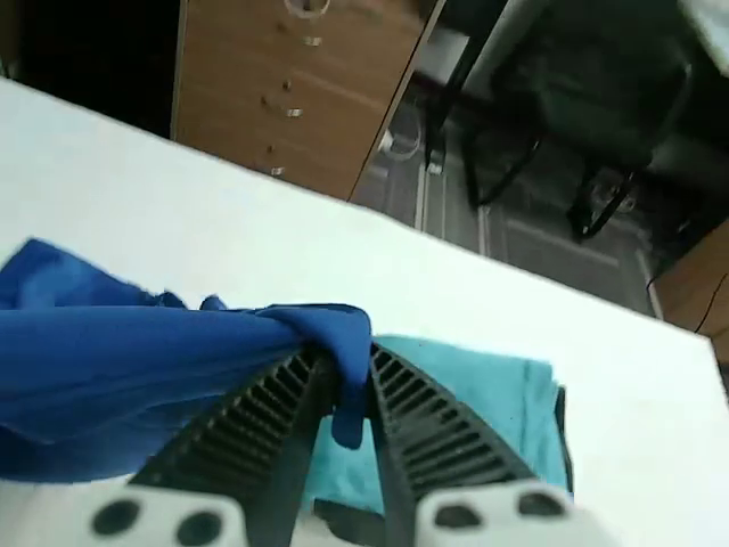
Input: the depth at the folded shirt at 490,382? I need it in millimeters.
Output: The folded shirt at 490,382 lies at roughly 364 millimeters from the camera.
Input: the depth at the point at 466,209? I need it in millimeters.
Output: The point at 466,209 lies at roughly 1738 millimeters from the camera.
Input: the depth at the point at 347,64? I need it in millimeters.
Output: The point at 347,64 lies at roughly 1141 millimeters from the camera.
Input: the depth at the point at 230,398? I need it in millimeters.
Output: The point at 230,398 lies at roughly 103 millimeters from the camera.
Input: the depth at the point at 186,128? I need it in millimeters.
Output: The point at 186,128 lies at roughly 1309 millimeters from the camera.
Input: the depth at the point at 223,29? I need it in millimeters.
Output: The point at 223,29 lies at roughly 1109 millimeters from the camera.
